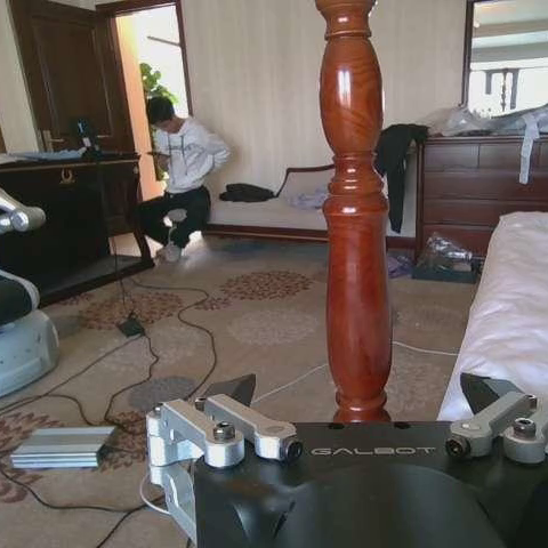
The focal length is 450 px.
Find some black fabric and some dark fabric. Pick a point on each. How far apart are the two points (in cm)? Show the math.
Black fabric: pixel (238, 191), depth ≈ 387.4 cm
Dark fabric: pixel (194, 200), depth ≈ 343.1 cm
Offset in the image plane ≈ 28.3 cm
Depth offset = 387.4 - 343.1 = 44.3 cm
Total distance = √(offset in the image plane² + depth offset²) = √(28.3² + 44.3²) = 52.6 cm
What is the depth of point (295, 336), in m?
2.17
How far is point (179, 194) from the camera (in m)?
3.42
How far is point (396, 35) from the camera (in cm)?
330.7
